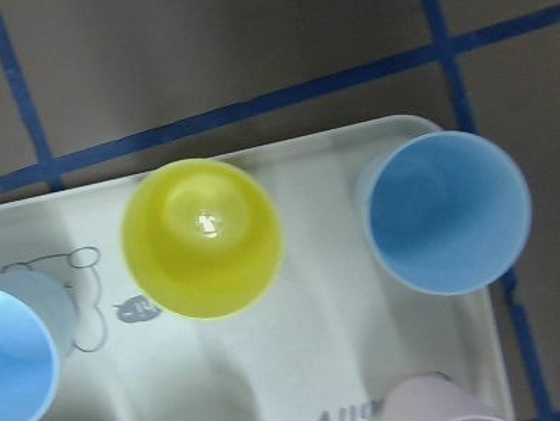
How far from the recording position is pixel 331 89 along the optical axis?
1.256 feet

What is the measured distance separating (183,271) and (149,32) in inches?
5.68

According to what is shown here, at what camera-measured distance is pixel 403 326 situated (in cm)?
39.7

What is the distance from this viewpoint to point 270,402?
1.298 ft

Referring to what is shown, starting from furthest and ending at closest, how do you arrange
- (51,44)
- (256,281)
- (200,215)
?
(51,44) → (200,215) → (256,281)

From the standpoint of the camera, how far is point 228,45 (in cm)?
37.7

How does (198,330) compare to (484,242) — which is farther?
(198,330)

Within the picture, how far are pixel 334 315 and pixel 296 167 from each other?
0.09 metres

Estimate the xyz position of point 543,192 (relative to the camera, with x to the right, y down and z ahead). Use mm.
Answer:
(158, -10, 401)

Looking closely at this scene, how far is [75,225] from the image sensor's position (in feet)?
1.24

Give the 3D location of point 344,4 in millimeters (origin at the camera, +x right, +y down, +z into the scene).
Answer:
(37, -118, 379)

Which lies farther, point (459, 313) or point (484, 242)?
point (459, 313)

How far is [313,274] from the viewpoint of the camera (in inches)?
15.30

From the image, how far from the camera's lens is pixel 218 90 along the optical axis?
37.9 cm

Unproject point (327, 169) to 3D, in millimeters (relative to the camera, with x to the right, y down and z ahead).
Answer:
(28, -24, 382)

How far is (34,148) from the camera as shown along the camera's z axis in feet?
1.23

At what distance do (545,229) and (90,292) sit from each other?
0.28 meters

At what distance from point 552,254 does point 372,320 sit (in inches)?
4.59

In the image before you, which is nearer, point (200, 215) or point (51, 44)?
point (200, 215)

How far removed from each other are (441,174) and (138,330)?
0.20 metres

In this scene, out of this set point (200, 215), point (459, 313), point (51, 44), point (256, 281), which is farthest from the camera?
point (459, 313)

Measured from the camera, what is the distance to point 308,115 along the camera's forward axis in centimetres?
38.3

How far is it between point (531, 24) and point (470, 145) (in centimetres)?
12.3
